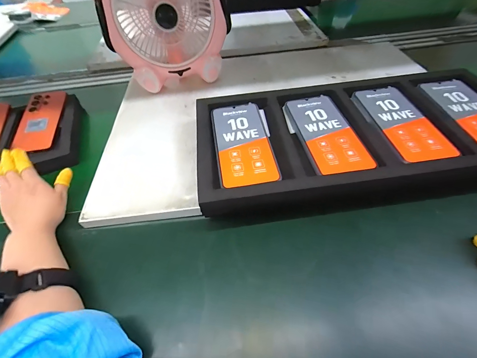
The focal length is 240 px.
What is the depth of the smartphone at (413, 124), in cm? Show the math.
Edge pixels: (353, 95), (460, 154)
Actual size across the line of sight ≈ 18.5 cm
Size in the image = √((460 - 353)² + (154 - 95)²) = 122 px
Distance from the camera = focal length · actual size / size in the image = 240 · 18.5 / 122 = 36.4 cm
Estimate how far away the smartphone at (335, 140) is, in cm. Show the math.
Edge pixels: (286, 102), (376, 167)
Actual size across the line of sight ≈ 16.4 cm
Size in the image = √((376 - 286)² + (167 - 102)²) = 111 px
Distance from the camera = focal length · actual size / size in the image = 240 · 16.4 / 111 = 35.5 cm
